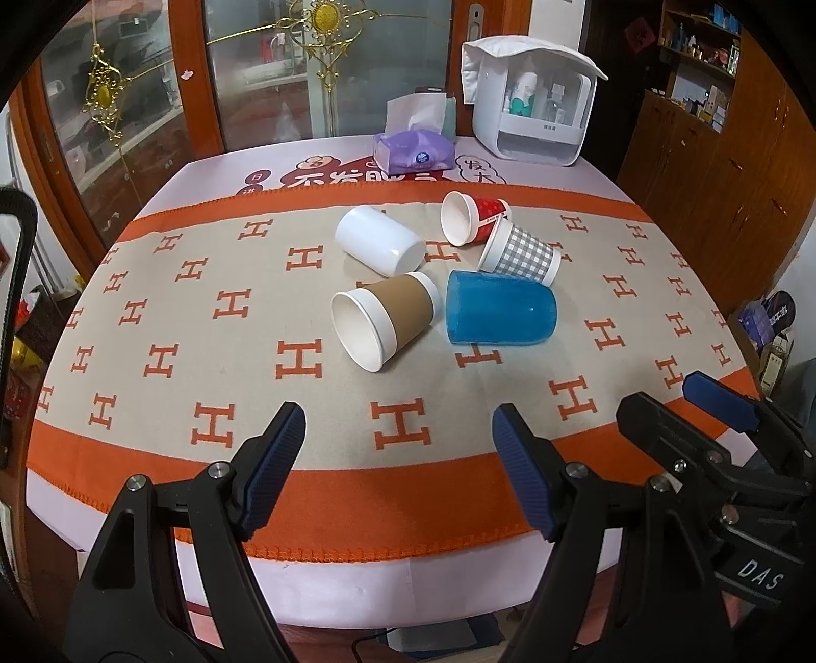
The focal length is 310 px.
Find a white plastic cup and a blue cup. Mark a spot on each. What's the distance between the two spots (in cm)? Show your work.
White plastic cup: pixel (370, 235), depth ~ 34.3 cm
Blue cup: pixel (491, 309), depth ~ 27.7 cm
Offset in the image plane ~ 14.5 cm
Depth offset = 34.3 - 27.7 = 6.6 cm
Straight-line distance = sqrt(offset in the image plane**2 + depth offset**2) = sqrt(14.5**2 + 6.6**2) = 15.9 cm
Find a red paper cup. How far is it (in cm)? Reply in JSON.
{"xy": [468, 220], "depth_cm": 37.8}
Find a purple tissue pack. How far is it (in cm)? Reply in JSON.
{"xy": [414, 150], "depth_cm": 52.2}
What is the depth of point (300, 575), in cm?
17.4
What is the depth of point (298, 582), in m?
0.170
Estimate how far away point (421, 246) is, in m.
0.349
